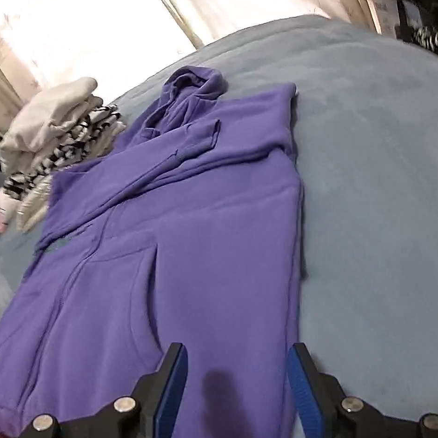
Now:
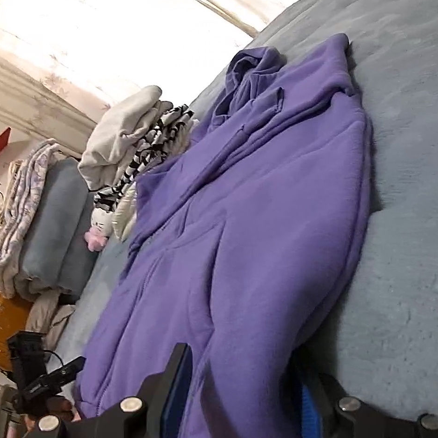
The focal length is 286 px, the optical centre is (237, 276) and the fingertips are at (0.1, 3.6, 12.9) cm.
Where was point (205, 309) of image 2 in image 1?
[151, 334]
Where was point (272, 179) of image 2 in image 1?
[204, 220]
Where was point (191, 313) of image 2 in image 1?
[136, 335]
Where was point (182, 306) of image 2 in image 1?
[120, 324]
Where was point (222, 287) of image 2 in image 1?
[168, 318]
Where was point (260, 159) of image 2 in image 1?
[191, 191]
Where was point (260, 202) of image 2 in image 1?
[192, 242]
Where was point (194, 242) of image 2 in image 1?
[119, 260]
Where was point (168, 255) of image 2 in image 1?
[89, 266]
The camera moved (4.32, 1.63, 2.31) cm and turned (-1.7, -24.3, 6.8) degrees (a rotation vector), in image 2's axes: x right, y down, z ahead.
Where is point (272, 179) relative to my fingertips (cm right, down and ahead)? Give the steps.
Match in image 1: (204, 220)
Lens distortion: small
With the camera's turn undone = (204, 220) rotated by (1.7, 24.3, -6.8) degrees = (321, 206)
Shift in x = 321 - 272 = 49 px
Pixels from centre = 321 - 237 = 84 px
Depth = (focal length × move right - pixels from centre × move ahead) / shift = (286 × 4.32 - 84 × 2.31) / 49 = (1235.52 - 194.04) / 49 = 1041.48 / 49 = 21.3 cm
Right of the camera ≈ 2.7 cm
Down from the camera ≈ -7.6 cm
Offset = (right, down, depth) - fingertips = (2.7, -7.6, 21.3) - (0.1, 3.6, 12.9) = (2.6, -11.2, 8.4) cm
Would the fingertips close on that exact spot? no
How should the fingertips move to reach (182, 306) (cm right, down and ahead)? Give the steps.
Match in image 1: (120, 324)
Lens distortion: too large to triangulate
Depth by eye ≈ 19.3 cm
Right of the camera = (x - centre x) × depth / focal length = (182 - 237) × 19.3 / 286 = -3.7 cm
Down from the camera = (y - centre y) × depth / focal length = (306 - 276) × 19.3 / 286 = 2.0 cm
Offset = (right, down, depth) - fingertips = (-3.7, 2.0, 19.3) - (0.1, 3.6, 12.9) = (-3.8, -1.6, 6.4) cm
Would the fingertips close on that exact spot? no
